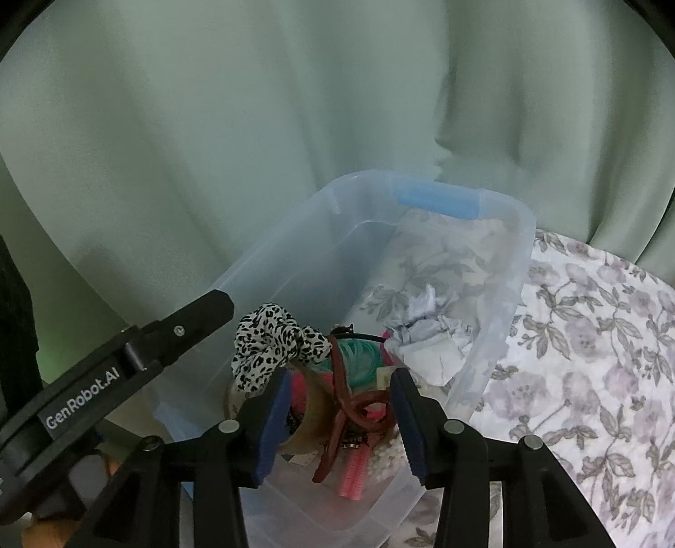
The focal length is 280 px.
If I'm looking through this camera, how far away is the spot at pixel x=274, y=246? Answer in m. About 0.248 meters from the camera.
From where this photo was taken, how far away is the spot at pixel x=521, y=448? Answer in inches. Close to 2.3 inches.
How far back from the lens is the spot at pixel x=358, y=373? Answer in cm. Depth: 28.1 centimeters.
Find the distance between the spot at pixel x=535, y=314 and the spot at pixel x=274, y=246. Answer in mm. 318 millimeters or so.
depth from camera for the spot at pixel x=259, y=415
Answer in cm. Close to 8.3 centimeters.
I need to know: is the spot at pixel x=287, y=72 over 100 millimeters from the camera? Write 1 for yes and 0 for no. 1
